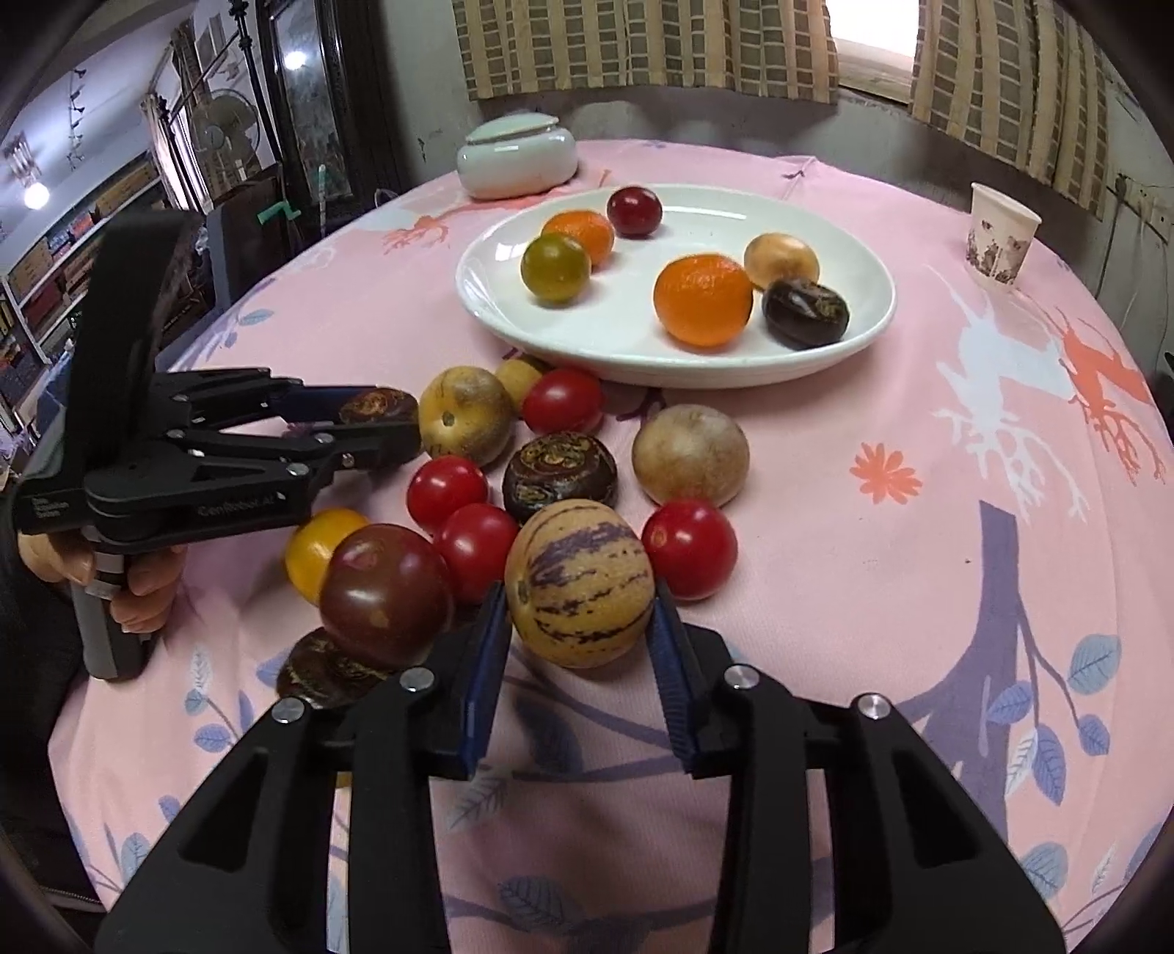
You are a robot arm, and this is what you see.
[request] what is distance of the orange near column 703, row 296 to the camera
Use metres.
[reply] ~0.177 metres
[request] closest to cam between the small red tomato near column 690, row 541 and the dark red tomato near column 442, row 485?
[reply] The small red tomato
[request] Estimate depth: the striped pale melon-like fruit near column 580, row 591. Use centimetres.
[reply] ~10.3 centimetres
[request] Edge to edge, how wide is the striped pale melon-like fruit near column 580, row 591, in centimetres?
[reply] ~3.7 centimetres
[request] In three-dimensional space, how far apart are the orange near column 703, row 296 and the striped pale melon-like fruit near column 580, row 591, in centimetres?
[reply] ~13.9 centimetres
